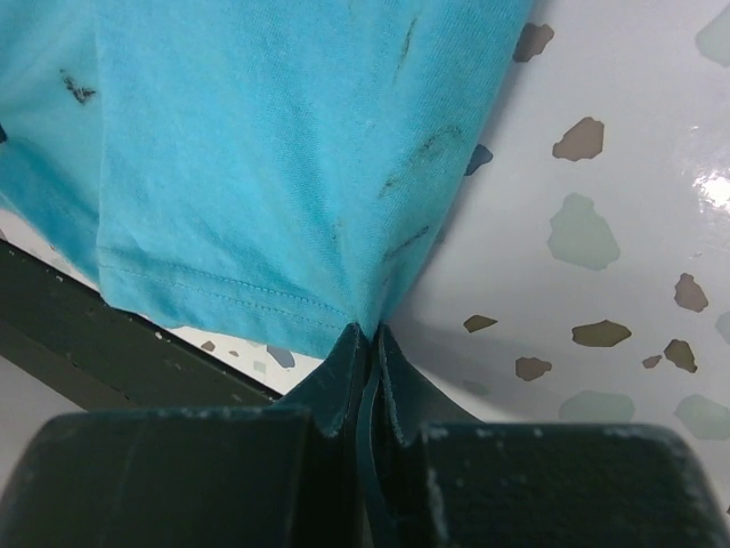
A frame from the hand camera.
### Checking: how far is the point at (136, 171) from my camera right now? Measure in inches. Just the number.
5.8

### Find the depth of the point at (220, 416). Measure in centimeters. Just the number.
3.4

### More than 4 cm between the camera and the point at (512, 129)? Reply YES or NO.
YES

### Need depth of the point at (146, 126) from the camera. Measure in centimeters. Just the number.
13.8

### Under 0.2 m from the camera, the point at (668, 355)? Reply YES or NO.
YES

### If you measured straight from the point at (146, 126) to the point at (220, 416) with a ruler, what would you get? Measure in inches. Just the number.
5.3

